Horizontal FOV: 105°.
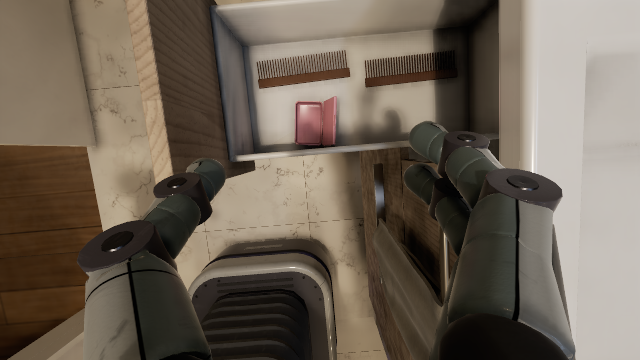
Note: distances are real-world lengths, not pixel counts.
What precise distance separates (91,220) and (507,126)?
1.379m

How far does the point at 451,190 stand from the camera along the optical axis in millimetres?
108

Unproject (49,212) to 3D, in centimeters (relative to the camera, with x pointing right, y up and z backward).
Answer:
(-110.9, -13.3, -101.1)

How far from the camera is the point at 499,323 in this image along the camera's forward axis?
38mm

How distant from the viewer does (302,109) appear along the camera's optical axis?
0.408 m

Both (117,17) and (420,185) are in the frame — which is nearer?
(420,185)

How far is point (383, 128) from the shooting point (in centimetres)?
41.3

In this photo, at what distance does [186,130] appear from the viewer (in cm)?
22.4

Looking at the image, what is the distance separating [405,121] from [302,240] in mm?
686

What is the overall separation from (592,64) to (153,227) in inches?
10.43

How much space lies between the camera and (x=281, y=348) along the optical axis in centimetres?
55.9

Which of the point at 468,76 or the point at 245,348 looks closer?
the point at 468,76

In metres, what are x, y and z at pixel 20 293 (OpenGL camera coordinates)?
(-1.278, -0.484, -1.053)

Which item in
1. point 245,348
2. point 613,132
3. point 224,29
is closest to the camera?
point 613,132

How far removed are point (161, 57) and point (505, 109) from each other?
0.865 ft

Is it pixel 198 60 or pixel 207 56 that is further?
pixel 207 56

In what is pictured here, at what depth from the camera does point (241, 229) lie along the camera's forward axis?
1.020 meters

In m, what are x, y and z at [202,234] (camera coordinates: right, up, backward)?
(-0.487, -0.226, -1.022)

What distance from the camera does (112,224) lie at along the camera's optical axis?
101.7cm

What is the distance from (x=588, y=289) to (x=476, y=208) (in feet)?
1.127

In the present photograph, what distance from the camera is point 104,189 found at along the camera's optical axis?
1.000 metres

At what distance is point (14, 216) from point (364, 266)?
145.9 cm

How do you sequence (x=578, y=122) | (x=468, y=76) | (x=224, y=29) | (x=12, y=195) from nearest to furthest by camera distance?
1. (x=578, y=122)
2. (x=224, y=29)
3. (x=468, y=76)
4. (x=12, y=195)
